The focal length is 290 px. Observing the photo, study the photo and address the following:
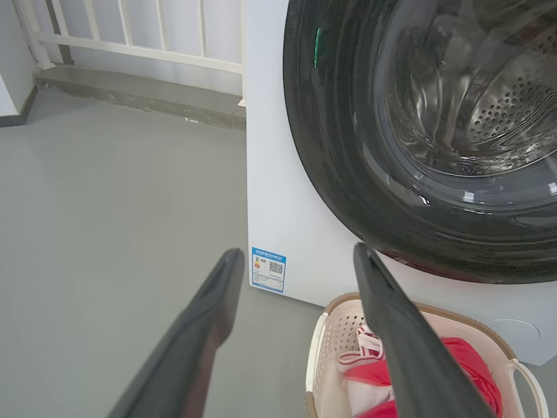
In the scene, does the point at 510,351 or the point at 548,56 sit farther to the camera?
the point at 510,351

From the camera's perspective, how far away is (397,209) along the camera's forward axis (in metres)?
0.334

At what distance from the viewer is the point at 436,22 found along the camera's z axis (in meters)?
0.255

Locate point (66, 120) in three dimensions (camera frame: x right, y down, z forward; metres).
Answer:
(-0.818, -0.342, 1.142)

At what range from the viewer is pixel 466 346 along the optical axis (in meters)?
0.356

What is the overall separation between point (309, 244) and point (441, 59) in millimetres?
295

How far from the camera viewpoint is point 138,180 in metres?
0.848

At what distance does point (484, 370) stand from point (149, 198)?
789 mm

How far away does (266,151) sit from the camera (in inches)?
14.56

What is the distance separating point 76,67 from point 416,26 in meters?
1.532

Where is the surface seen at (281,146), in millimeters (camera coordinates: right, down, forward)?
(3, -78, 356)

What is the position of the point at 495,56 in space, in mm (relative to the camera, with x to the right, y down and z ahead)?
(218, -154, 258)

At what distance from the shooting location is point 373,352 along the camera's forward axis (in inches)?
15.73

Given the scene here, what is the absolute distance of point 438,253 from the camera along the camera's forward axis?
0.331 meters

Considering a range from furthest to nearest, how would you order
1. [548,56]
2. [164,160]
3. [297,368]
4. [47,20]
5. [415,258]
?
[47,20]
[164,160]
[297,368]
[415,258]
[548,56]

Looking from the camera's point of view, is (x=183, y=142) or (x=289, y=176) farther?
(x=183, y=142)

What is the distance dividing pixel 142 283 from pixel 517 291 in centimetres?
63.6

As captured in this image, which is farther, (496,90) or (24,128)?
(24,128)

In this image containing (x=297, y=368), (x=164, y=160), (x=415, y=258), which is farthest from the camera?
(x=164, y=160)

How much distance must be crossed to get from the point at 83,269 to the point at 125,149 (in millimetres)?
512

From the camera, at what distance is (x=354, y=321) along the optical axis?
42.9cm

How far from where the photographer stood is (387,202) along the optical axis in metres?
0.334

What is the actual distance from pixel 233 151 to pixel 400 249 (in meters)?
0.787
